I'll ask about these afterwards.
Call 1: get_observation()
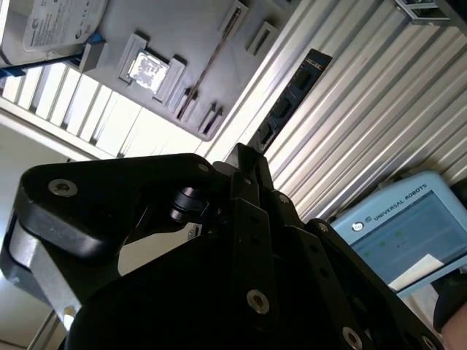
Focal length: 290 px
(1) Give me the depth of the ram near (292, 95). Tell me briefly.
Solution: Depth: 5.7 in.
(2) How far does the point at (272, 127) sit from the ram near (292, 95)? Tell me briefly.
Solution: Around 0.7 in, point to point.
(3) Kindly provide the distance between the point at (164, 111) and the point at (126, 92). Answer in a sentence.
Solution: My estimate is 2.0 in.
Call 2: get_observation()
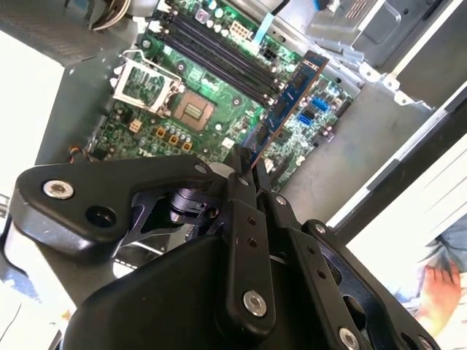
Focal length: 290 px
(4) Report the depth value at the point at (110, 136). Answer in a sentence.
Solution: The point at (110, 136) sits about 14.5 in away.
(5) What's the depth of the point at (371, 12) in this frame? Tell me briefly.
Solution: Looks like 7.5 in.
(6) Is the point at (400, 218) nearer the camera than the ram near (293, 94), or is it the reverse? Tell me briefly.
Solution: The ram near (293, 94), it seems.
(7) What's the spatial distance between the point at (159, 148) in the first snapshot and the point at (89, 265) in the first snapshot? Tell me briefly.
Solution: About 13.2 in.
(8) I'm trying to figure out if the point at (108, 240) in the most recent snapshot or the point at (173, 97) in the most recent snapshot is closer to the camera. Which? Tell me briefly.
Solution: The point at (108, 240) in the most recent snapshot.
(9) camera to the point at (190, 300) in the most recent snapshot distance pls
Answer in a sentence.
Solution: It's roughly 2.5 in from the lens.
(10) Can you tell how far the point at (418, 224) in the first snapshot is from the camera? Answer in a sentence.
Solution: The point at (418, 224) in the first snapshot sits about 16.3 in away.
